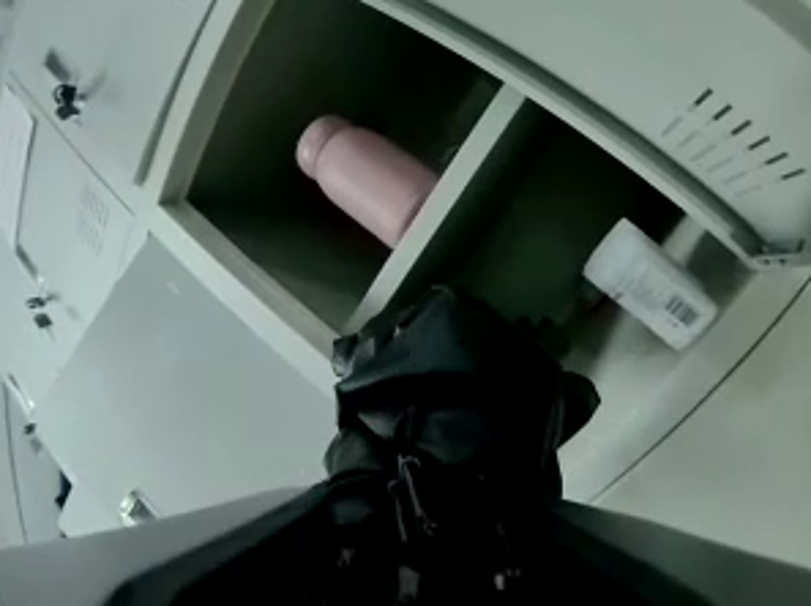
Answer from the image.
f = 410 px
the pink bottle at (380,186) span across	72 millimetres
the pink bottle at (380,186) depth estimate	336 millimetres
